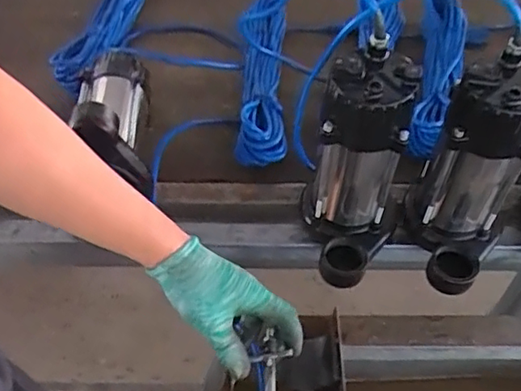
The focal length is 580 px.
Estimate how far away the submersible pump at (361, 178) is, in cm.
65.0
